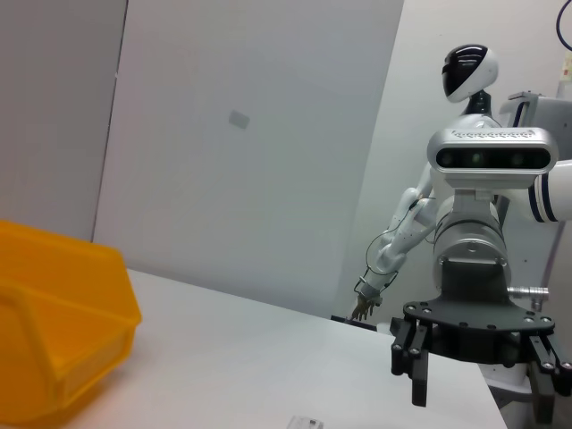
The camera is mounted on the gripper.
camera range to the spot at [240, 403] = 52.5 cm.
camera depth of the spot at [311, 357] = 66.1 cm.
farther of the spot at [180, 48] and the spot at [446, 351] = The spot at [180, 48].
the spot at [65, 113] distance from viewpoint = 73.2 cm.
